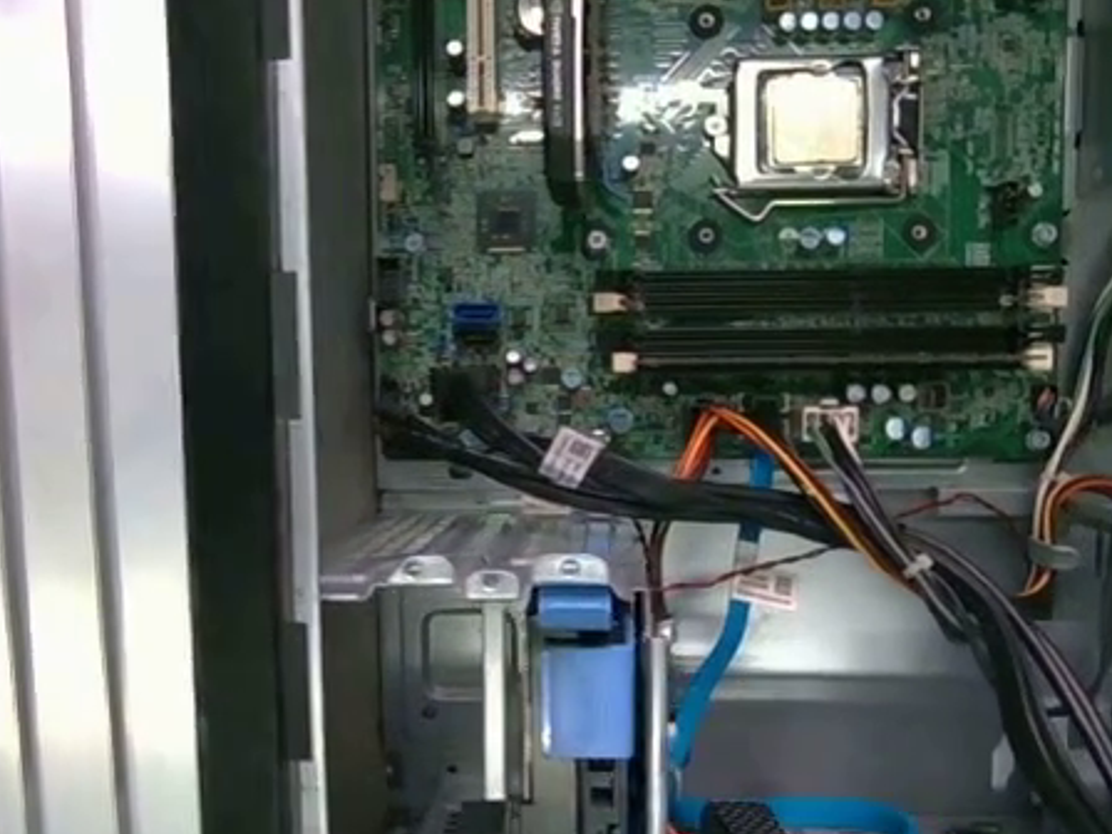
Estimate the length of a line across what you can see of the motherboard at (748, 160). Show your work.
Actual size ≈ 24.4 cm
Endpoints: (378, 160), (1063, 160)
Apparent size = 1063 − 378 = 685 px
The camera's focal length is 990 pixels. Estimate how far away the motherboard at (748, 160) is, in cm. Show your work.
Distance from the camera = focal length × actual size / apparent size = 990 × 24.4 / 685 = 35.3 cm
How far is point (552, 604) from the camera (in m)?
0.222
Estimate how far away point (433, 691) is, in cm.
39.0
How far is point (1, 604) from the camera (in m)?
0.404
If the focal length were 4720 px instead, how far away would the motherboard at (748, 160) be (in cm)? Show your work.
Distance from the camera = focal length × actual size / apparent size = 4720 × 24.4 / 685 = 168.1 cm
